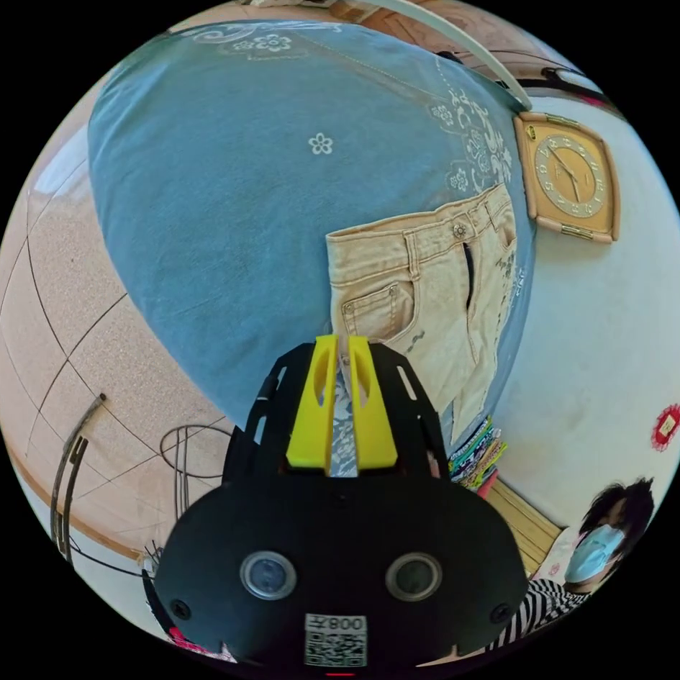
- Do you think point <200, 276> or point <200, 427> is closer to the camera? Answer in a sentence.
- Comparing point <200, 276> and point <200, 427>, the smaller distance from the camera belongs to point <200, 276>.
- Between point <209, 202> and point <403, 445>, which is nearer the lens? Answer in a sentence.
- Of the two, point <403, 445> and point <209, 202>, the one nearest the camera is point <403, 445>.
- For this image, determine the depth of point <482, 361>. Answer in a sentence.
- As far as I can tell, point <482, 361> is 0.408 m from the camera.
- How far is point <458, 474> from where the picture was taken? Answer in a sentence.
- In this image, the depth of point <458, 474> is roughly 0.812 m.
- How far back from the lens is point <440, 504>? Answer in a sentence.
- The distance from the camera to point <440, 504> comes out to 0.041 m.
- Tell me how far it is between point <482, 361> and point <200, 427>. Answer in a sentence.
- Measured in 3D, the distance from point <482, 361> to point <200, 427> is 1.070 m.
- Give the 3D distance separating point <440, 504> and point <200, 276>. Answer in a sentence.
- The 3D distance between point <440, 504> and point <200, 276> comes to 0.181 m.
